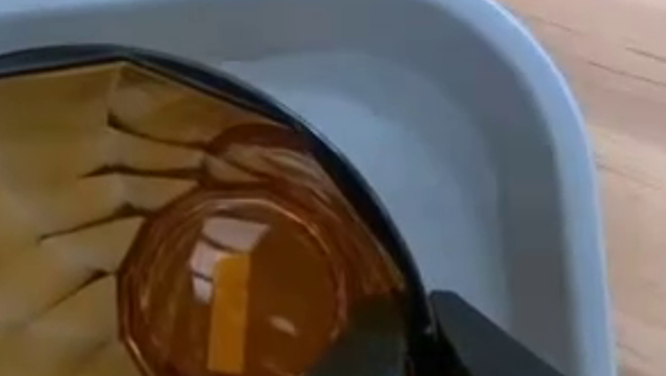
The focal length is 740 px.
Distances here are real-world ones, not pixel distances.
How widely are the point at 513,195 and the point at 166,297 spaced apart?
0.328 ft

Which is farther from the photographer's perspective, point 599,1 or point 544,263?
point 599,1

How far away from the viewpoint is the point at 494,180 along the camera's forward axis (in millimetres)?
190

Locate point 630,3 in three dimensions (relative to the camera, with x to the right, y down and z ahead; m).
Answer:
(0.082, -0.051, 0.201)

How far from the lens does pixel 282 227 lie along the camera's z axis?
11.7 centimetres

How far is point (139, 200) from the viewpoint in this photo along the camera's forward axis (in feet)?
0.40

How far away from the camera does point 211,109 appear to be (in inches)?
4.50

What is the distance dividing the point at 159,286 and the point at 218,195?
0.71 inches

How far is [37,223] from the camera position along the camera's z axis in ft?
0.40

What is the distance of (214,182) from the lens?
4.67 inches

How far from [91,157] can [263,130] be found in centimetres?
2.9

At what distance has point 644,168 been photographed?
0.651 feet

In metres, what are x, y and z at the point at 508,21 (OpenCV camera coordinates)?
(0.044, -0.042, 0.184)

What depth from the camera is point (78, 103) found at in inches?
4.55

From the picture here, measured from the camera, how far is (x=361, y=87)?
200mm

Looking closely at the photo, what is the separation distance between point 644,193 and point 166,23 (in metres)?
0.14

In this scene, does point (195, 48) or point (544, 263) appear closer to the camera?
point (544, 263)

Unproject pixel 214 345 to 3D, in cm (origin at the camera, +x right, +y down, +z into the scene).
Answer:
(-1.9, 2.5, 11.8)

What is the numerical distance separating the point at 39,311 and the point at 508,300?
0.383 feet

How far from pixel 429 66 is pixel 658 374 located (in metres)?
0.10
